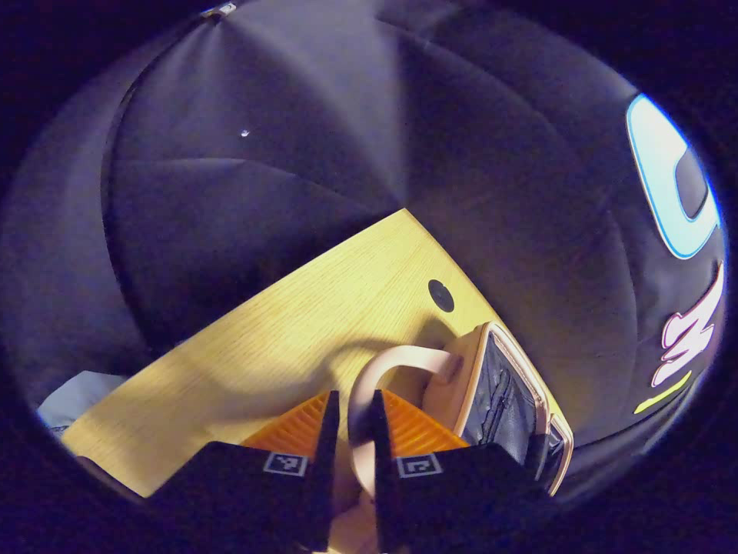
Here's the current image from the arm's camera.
[INFO] measured depth of the point at x=498, y=207: 11.4 inches
[INFO] est. distance the point at x=243, y=389 to the point at x=498, y=207: 14.2 inches
[INFO] farther object (the point at x=549, y=179 | the point at x=478, y=211): The point at x=478, y=211
[INFO] camera-to-point at x=243, y=389 distance: 5.3 inches
[INFO] distance from camera to the point at x=384, y=126: 10.2 inches
[INFO] the point at x=377, y=317 distance from lens: 9.6 inches
[INFO] depth reading for the point at x=242, y=372: 5.5 inches
